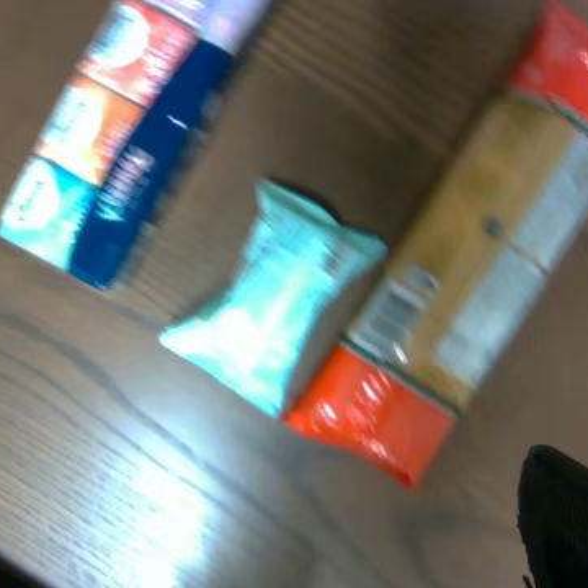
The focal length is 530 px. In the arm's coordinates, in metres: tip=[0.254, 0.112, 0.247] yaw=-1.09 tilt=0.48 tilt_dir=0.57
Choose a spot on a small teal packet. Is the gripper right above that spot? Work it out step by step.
Small teal packet: pixel (244, 335)
Spot straight below the gripper: (239, 358)
Error right in the picture ≈ 0.003 m
Error up in the picture ≈ 0.014 m
Picture right, in the arm's axes = (cos(yaw), sin(yaw)) = (cos(-1.09), sin(-1.09)) = (0.462, -0.887)
Picture up, in the arm's axes = (-sin(yaw), cos(yaw)) = (0.887, 0.462)
Move = error right × picture right + error up × picture up = 0.003 × (0.462, -0.887) + 0.014 × (0.887, 0.462) = (0.014, 0.004) m
New position = tip + move = (0.254, 0.112) + (0.014, 0.004) = (0.268, 0.116) m
Length of the move = √(0.014² + 0.004²) = 0.015 m
Lined up (within 0.02 m)? 0.015 < 0.02, so yes
